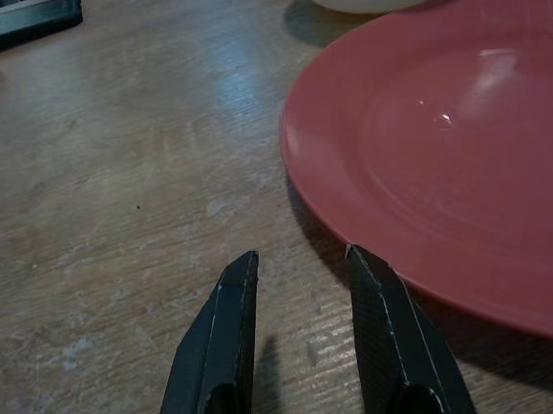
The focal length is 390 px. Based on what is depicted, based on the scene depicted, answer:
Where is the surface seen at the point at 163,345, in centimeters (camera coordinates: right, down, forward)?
(-4.1, 5.1, 14.1)

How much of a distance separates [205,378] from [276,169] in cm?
13.8

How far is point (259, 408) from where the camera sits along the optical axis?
0.385 feet

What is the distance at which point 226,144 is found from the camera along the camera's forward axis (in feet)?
0.717

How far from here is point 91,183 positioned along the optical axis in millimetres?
222

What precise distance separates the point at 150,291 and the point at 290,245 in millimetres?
61

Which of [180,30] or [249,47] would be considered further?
[180,30]

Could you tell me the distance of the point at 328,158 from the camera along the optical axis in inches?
6.58

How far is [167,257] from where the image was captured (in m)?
0.171

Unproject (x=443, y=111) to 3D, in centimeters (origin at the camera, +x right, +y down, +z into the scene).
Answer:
(8.2, -4.7, 19.2)

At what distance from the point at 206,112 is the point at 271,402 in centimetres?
18.3

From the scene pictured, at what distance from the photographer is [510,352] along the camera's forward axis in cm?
11.3

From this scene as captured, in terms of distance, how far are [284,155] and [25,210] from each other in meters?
0.157

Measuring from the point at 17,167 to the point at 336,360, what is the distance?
0.241 m

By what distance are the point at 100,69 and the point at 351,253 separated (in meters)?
0.319

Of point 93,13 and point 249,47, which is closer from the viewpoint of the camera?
point 249,47

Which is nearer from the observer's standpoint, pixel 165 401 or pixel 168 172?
pixel 165 401

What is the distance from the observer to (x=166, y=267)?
167 mm

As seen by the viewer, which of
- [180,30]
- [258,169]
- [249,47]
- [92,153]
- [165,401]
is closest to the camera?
[165,401]

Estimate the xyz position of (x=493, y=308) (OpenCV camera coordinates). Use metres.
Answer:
(0.057, 0.027, 0.103)

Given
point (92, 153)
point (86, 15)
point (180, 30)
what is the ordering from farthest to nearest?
point (86, 15)
point (180, 30)
point (92, 153)

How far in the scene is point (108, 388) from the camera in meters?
0.134

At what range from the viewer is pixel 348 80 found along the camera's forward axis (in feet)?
0.689
